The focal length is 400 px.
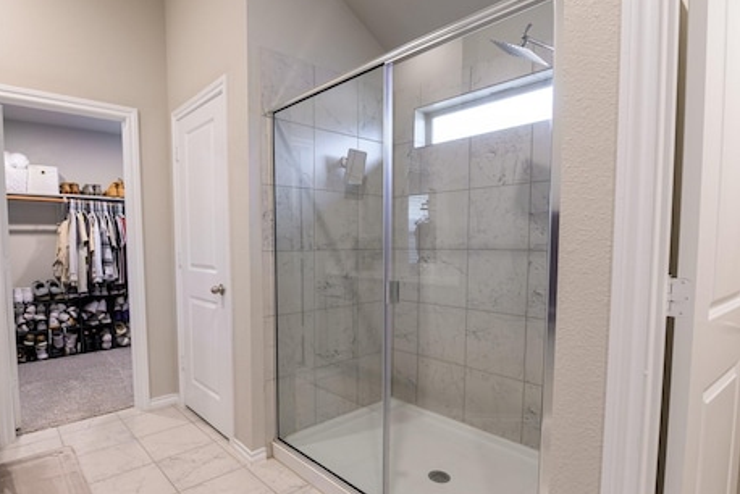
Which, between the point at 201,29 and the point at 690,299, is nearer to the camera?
the point at 690,299

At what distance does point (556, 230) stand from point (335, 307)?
5.03 feet

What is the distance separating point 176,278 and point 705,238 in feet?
9.15

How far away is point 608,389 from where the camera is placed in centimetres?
93

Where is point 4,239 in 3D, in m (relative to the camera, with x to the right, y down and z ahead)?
(-2.16, -0.04, 2.14)

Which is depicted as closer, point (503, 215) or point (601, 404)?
point (601, 404)

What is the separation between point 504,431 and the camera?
7.79 ft

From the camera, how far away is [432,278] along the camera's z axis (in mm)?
2643

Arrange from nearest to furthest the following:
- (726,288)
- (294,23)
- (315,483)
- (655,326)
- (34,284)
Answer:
(655,326)
(726,288)
(315,483)
(294,23)
(34,284)

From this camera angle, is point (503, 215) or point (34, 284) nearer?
point (503, 215)

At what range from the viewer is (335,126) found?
7.71 feet

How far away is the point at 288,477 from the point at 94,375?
2460mm

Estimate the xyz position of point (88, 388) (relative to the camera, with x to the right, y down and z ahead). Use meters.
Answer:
(-2.33, 1.17, 2.98)

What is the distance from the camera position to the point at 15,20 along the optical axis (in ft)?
7.11

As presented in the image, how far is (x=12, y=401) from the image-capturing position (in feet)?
7.00

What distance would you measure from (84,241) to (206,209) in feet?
8.01

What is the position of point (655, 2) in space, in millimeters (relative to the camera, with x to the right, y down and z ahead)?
(557, -482, 905)

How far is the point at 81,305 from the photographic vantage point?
4.04 m

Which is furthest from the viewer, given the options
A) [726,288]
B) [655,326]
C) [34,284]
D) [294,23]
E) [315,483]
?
[34,284]

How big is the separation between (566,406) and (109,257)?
178 inches

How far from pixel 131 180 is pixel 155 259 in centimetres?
56

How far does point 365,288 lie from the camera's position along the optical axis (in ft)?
8.03

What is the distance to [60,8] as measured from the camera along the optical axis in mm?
2329
